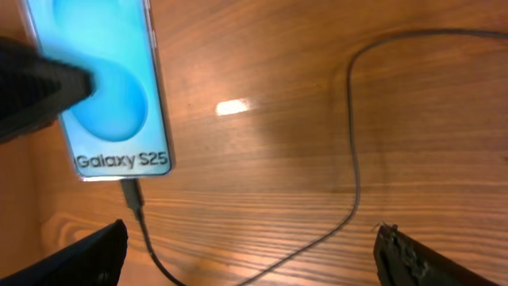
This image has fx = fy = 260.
Prompt: How much should the hand move in the plane at right angles to the fingers to point right at the phone at pixel (x=94, y=34)?
Response: Move 0.091 m left and 0.067 m up to align with the phone at pixel (x=94, y=34).

Prompt: Ignoring left-right and up-down, how far ahead of the fingers along the gripper's axis is the phone at pixel (x=94, y=34)?
Response: That'd be 0.086 m.

